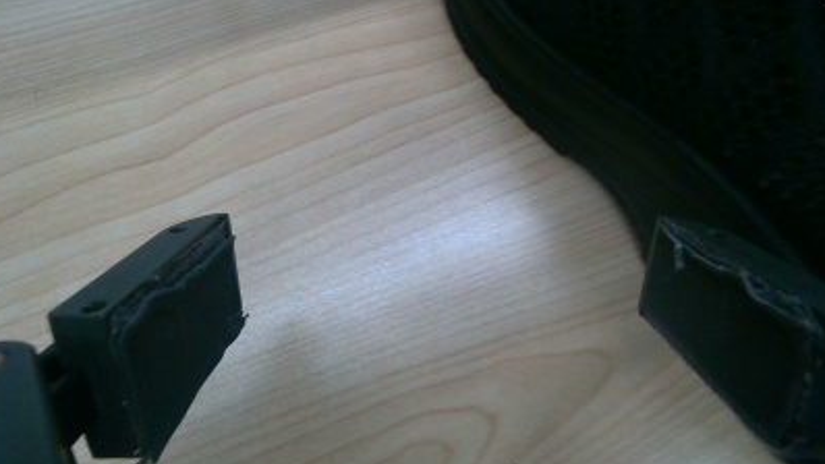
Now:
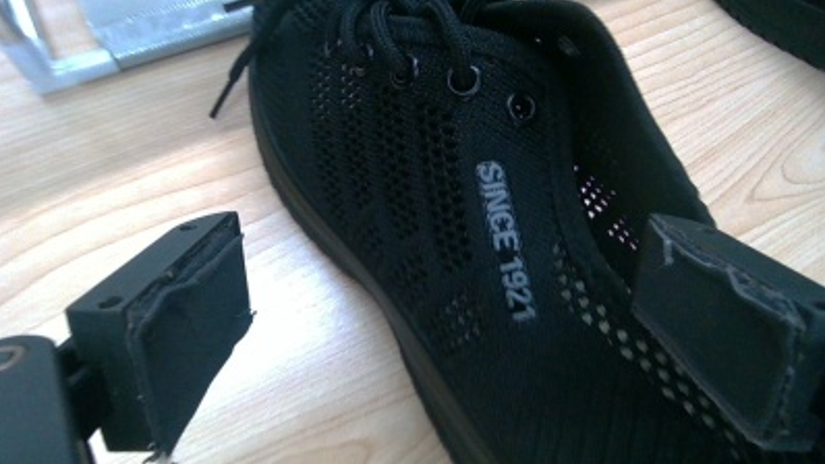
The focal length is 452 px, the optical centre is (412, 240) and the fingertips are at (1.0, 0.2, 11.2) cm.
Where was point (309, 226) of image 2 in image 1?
[525, 90]
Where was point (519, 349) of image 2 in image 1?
out of view
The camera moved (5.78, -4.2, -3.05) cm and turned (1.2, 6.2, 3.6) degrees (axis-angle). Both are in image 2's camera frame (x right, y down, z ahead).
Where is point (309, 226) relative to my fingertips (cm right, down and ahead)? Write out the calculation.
In image 1: (525, 90)
Lens distortion: small
Corrected for the turn = (525, 90) rotated by (-1.2, -6.2, -3.6) degrees = (465, 98)
Shift in x = 465 - 309 = 156 px
Pixels from centre = 465 - 412 = 53 px
Depth = (focal length * move right - pixels from centre * move ahead) / shift = (452 * 5.78 - 53 * (-3.05)) / 156 = (2612.56 - (-161.65)) / 156 = 2774.21 / 156 = 17.8 cm
Right of the camera = (x - centre x) * depth / focal length = (309 - 412) * 17.8 / 452 = -4.1 cm
Down from the camera = (y - centre y) * depth / focal length = (226 - 240) * 17.8 / 452 = -0.6 cm
Offset = (right, down, depth) - fingertips = (-4.1, -0.6, 17.8) - (1.0, 0.2, 11.2) = (-5.1, -0.8, 6.6) cm
Between the fingers? no
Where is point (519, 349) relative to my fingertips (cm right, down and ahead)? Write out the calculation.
In image 1: out of view, so can't triangulate
Estimated depth: about 13.3 cm
Right of the camera = (x - centre x) * depth / focal length = (519 - 412) * 13.3 / 452 = 3.1 cm
Down from the camera = (y - centre y) * depth / focal length = (349 - 240) * 13.3 / 452 = 3.2 cm
Offset = (right, down, depth) - fingertips = (3.1, 3.2, 13.3) - (1.0, 0.2, 11.2) = (2.1, 3.0, 2.1) cm
Between the fingers? no
